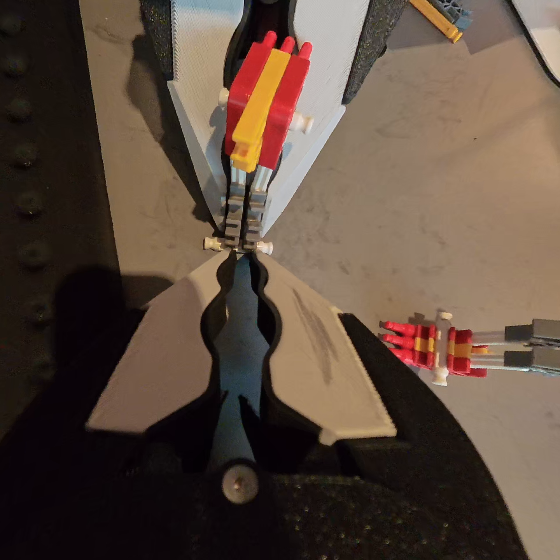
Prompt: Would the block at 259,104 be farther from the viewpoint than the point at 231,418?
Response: No.

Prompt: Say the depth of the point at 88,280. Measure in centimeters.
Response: 11.6 cm.

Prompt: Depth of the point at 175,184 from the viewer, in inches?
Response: 6.1 in.

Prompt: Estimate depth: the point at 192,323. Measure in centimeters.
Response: 8.7 cm.

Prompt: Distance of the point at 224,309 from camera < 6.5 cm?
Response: No.

